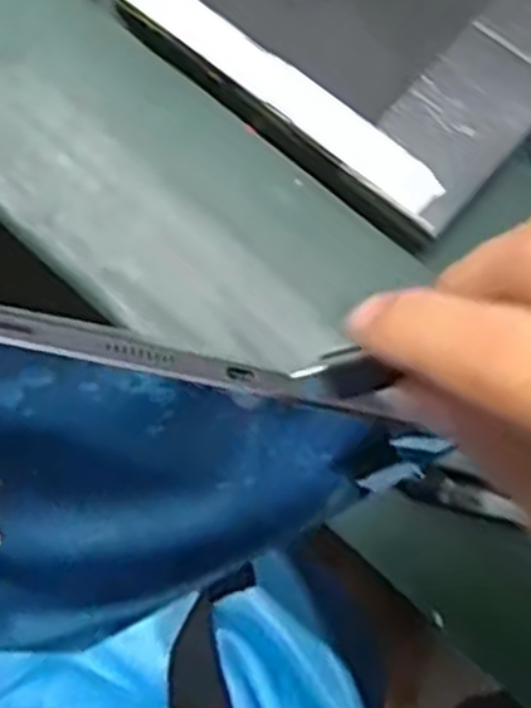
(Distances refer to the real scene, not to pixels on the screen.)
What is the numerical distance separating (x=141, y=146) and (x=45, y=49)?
0.07 meters

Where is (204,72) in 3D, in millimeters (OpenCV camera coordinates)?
(-27, -125, 418)

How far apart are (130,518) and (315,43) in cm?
24.1

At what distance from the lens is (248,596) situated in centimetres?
57.7

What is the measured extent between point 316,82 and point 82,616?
0.27 m

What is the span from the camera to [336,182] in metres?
0.41

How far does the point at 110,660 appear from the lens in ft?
1.79

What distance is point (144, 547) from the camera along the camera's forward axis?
48.4 centimetres

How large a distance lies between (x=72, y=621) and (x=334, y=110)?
26.8 centimetres

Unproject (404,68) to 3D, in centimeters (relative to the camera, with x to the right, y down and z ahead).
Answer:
(6.0, -12.2, 40.7)

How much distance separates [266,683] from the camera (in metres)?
0.54

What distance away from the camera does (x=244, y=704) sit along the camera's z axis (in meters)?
0.53

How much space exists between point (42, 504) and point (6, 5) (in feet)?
0.79

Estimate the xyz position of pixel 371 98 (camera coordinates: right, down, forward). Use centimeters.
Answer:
(4.5, -10.9, 40.6)

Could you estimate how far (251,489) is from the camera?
0.49 meters

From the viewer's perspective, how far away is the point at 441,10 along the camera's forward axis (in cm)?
41.0

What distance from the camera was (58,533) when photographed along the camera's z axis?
472 mm

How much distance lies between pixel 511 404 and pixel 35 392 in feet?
0.38
